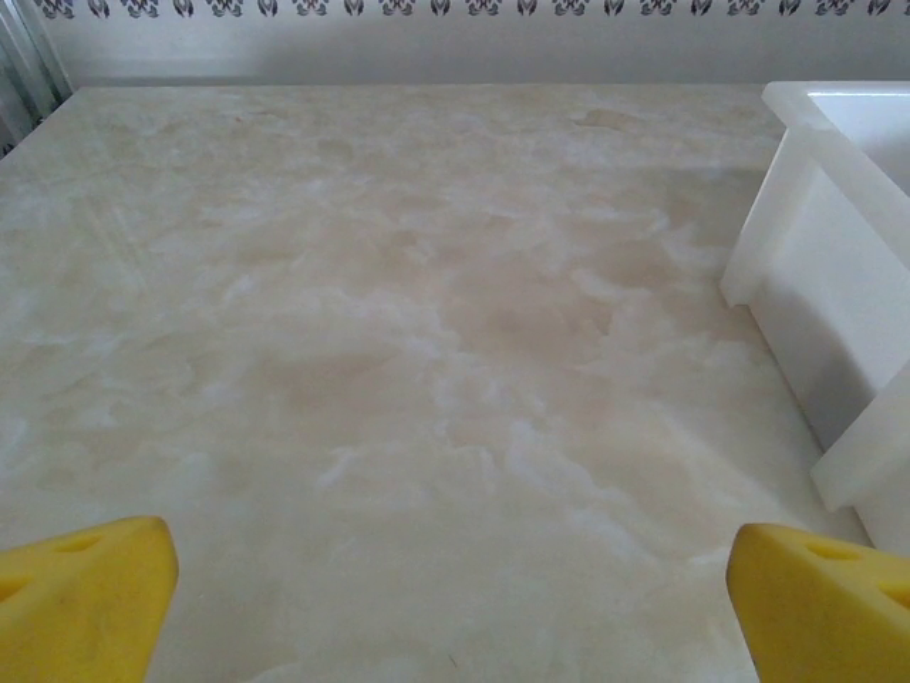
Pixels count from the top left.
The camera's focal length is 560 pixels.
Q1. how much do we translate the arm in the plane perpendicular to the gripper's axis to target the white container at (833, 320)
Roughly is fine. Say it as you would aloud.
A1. twelve centimetres to the right, then zero centimetres up

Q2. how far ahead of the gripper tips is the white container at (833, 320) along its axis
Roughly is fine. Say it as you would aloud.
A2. nine centimetres

